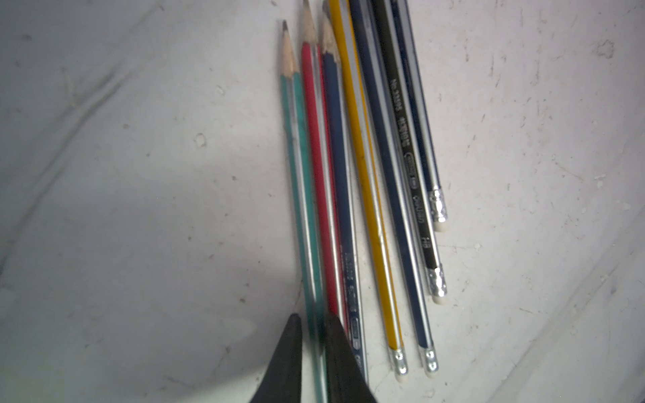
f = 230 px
The teal pencil at pixel column 296, row 140 lies at a distance from the point at column 335, row 256 of about 4.6 centimetres.
The point at column 482, row 313 has a depth from the camera of 12.9 centimetres.
From the lens, the point at column 464, row 69 is about 10.4 centimetres away.
The depth of the point at column 577, row 370 is 16.3 centimetres.
